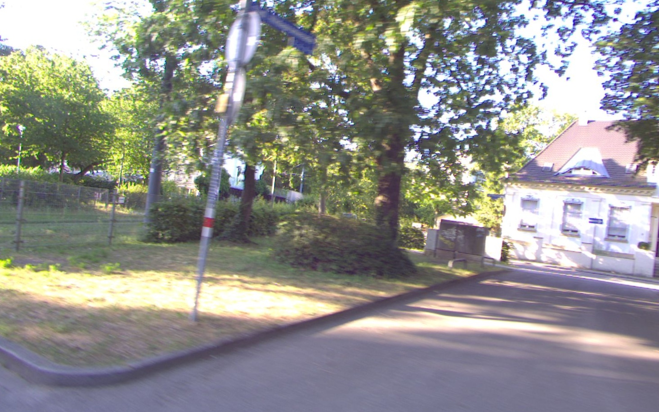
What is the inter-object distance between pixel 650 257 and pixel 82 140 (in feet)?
108

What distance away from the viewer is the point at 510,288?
11112 millimetres

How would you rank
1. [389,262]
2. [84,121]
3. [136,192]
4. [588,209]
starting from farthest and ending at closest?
1. [136,192]
2. [588,209]
3. [84,121]
4. [389,262]

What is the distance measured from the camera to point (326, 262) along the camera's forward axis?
31.7 feet

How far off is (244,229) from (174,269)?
5.67 meters

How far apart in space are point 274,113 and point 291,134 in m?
0.41

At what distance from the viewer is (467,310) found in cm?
758

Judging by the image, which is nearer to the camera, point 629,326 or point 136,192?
point 629,326

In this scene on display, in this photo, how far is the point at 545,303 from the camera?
908 centimetres

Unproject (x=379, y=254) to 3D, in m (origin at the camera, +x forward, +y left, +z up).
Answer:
(10.17, -1.17, -1.08)

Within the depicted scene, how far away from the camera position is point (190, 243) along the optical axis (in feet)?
44.0

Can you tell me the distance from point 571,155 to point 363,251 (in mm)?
28451

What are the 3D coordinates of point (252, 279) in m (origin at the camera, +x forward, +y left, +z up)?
(8.01, 1.35, -1.25)

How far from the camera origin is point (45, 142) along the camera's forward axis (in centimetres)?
2531

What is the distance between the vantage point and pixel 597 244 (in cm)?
2731

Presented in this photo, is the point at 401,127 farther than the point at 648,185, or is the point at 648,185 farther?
the point at 648,185

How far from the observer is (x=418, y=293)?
8.50m

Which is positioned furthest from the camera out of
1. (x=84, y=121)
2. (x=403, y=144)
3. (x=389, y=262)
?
(x=84, y=121)

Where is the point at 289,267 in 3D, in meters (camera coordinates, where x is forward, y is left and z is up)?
(9.70, 0.85, -1.29)

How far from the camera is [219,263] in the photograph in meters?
9.70

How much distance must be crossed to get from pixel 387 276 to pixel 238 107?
5.80 meters

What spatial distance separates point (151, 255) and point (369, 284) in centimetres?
483
